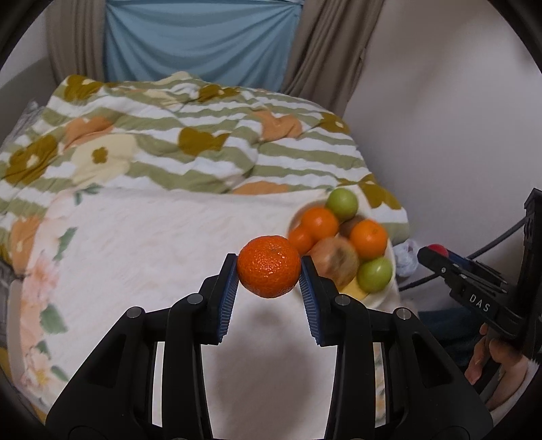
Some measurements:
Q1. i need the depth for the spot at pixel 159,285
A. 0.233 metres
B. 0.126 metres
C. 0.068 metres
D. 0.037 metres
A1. A.

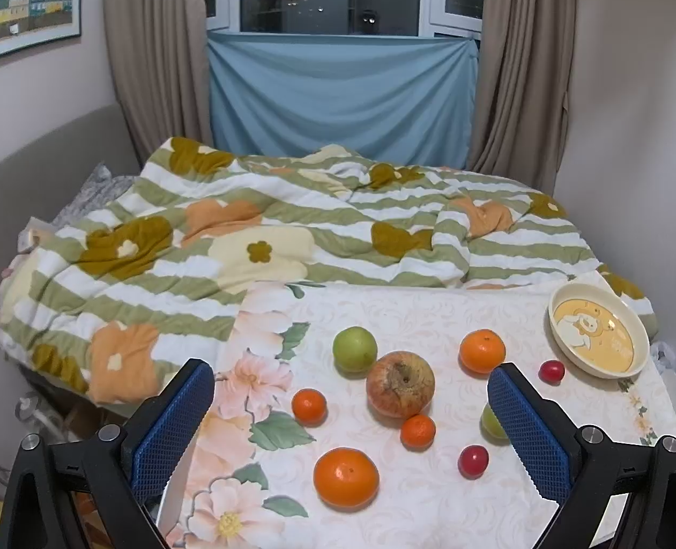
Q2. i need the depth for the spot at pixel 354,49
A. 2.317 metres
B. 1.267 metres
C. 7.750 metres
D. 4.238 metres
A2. B.

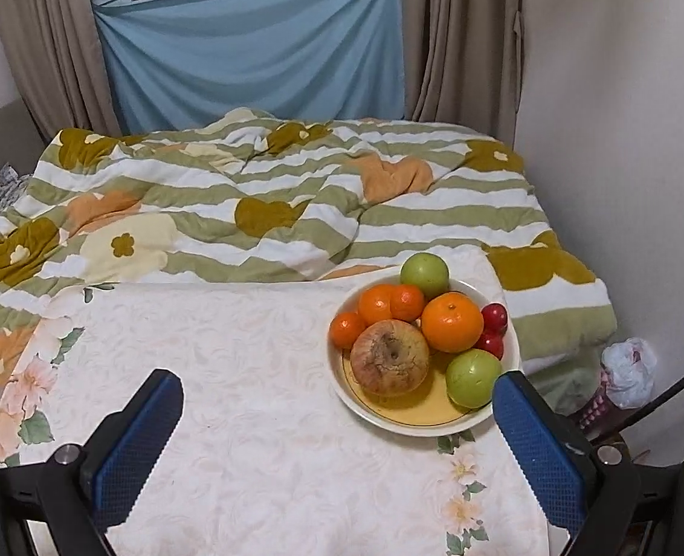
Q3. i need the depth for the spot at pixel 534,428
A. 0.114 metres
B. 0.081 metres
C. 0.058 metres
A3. B.

